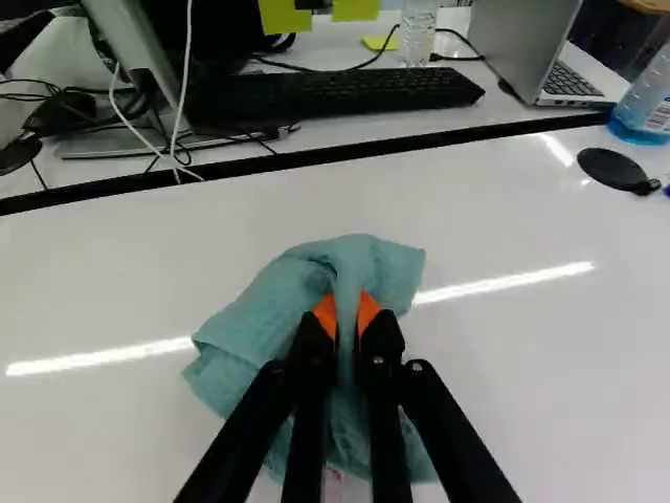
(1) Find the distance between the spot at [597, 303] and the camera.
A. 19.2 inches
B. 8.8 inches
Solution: B
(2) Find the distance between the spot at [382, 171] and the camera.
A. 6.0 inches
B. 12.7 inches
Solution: B
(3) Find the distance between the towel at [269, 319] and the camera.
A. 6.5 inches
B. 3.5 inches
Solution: A
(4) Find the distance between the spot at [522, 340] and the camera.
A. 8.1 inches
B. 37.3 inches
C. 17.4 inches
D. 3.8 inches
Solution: A
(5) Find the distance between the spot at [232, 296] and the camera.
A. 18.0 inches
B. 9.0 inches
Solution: B
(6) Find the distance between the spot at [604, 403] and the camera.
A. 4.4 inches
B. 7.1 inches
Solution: B
